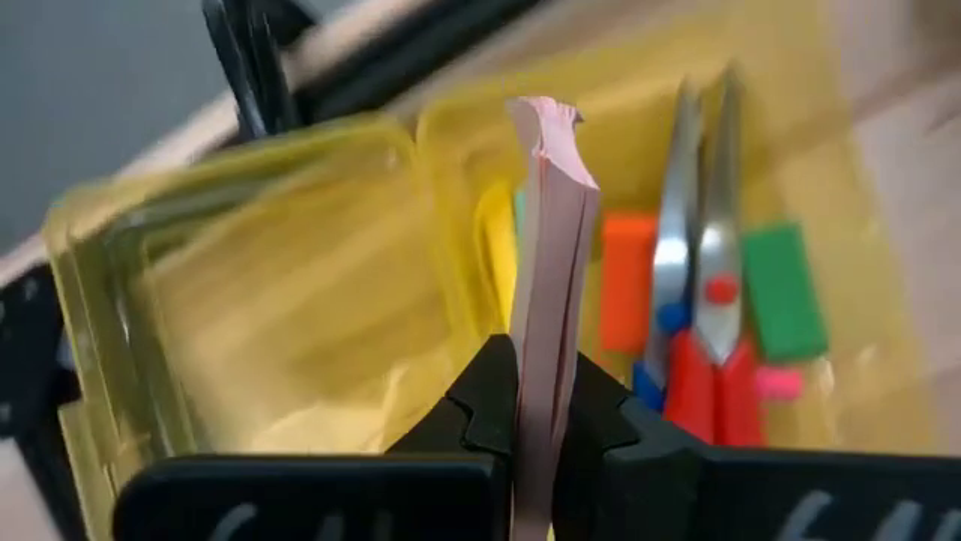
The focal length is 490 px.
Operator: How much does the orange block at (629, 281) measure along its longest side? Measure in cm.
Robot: roughly 5.2 centimeters
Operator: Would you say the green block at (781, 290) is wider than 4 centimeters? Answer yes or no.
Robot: no
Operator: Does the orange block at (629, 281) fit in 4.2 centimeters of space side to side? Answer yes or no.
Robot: yes
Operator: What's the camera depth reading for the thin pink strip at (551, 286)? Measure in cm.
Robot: roughly 7.0 centimeters
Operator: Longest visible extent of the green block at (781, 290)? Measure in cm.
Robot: roughly 4.7 centimeters
